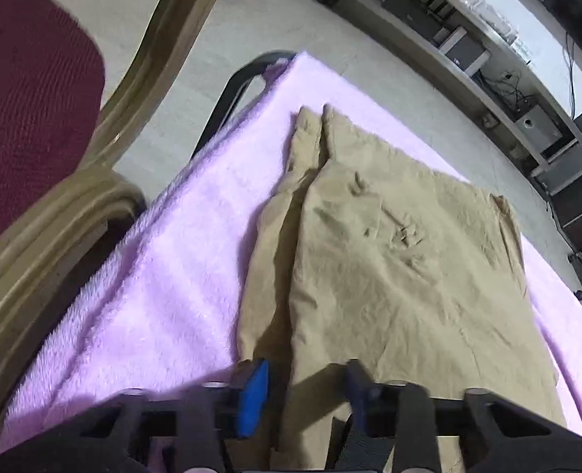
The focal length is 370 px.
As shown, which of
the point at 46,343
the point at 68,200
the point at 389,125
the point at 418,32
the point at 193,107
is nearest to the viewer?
the point at 46,343

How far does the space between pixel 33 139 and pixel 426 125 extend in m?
1.535

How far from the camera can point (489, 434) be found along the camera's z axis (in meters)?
0.063

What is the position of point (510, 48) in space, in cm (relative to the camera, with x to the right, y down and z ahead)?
(114.1, -105.3, 155.9)

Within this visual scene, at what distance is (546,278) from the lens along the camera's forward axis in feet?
1.264

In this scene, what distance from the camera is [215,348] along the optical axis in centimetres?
15.2

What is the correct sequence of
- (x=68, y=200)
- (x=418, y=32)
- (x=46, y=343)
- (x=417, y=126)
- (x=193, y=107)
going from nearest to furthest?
(x=46, y=343)
(x=68, y=200)
(x=193, y=107)
(x=417, y=126)
(x=418, y=32)

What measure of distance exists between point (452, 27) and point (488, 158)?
0.740 metres

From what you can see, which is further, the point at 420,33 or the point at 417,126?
the point at 420,33

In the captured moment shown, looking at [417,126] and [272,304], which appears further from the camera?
[417,126]

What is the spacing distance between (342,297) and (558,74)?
2.343 meters

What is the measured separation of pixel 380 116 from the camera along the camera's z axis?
35.3 cm

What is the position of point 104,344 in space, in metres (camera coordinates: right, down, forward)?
(-0.074, 0.040, 0.128)

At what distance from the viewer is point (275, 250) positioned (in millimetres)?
188

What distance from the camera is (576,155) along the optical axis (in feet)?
5.661

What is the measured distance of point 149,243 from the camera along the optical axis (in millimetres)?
160

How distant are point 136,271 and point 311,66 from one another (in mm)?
274

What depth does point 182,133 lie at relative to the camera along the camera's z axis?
76.0 centimetres

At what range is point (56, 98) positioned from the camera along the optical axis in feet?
0.446

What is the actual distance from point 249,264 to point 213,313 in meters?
0.032

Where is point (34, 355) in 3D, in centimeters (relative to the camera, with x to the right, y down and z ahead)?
(-10.4, 4.3, 11.7)

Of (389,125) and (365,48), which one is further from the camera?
(365,48)

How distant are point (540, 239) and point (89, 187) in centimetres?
195.0
